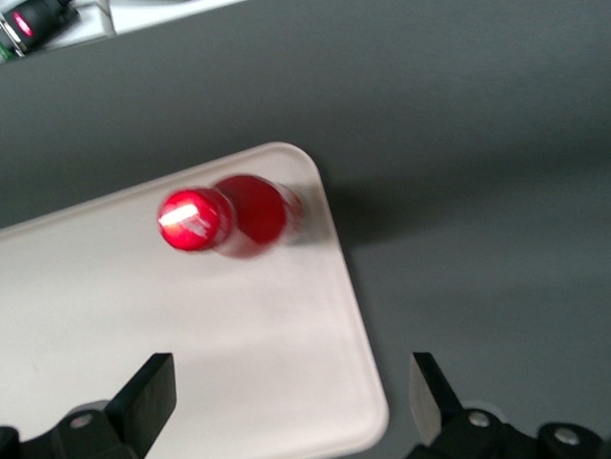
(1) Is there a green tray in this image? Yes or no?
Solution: no
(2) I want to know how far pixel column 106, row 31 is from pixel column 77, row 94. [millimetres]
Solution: About 61 mm.
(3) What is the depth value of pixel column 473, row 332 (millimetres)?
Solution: That's 332 mm.
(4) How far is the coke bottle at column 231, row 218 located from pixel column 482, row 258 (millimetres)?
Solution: That's roughly 232 mm.
